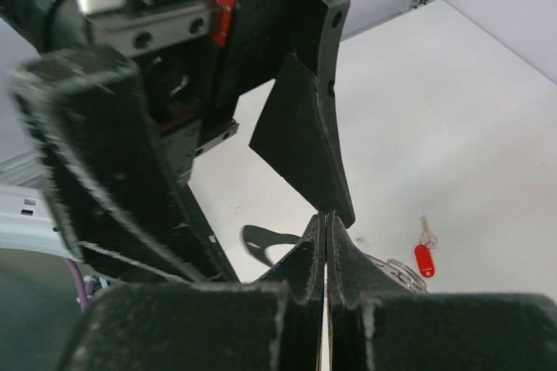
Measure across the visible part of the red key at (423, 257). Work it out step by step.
True size ≈ 4.7 cm
Opposite edges: (419, 245), (430, 277)
Apparent size = √((430 - 419)² + (277 - 245)²) = 34 px
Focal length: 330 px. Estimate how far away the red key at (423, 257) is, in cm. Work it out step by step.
Distance = focal length × true size / apparent size = 330 × 4.7 / 34 = 45.6 cm
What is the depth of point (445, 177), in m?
0.559
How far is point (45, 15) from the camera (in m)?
0.111
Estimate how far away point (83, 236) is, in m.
0.112
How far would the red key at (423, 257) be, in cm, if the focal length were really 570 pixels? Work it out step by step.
Distance = focal length × true size / apparent size = 570 × 4.7 / 34 = 78.8 cm
